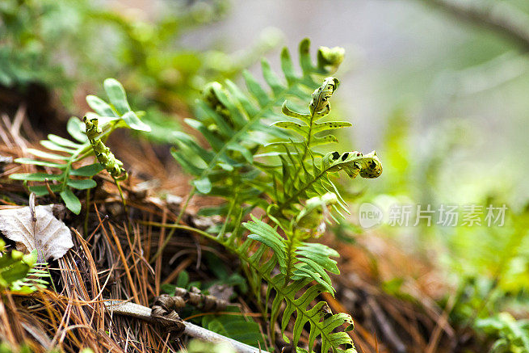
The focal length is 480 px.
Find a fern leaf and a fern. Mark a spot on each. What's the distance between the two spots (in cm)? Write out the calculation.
Fern leaf: at (247, 113), depth ≈ 26.0 cm
Fern: at (279, 192), depth ≈ 23.9 cm
Offset across the image ≈ 4.6 cm
Depth offset = 26.0 - 23.9 = 2.1 cm
Distance = √(offset across the image² + depth offset²) = √(4.6² + 2.1²) = 5.1 cm
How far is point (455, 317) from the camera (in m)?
0.305
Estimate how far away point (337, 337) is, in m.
0.208
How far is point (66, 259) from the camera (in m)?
0.223
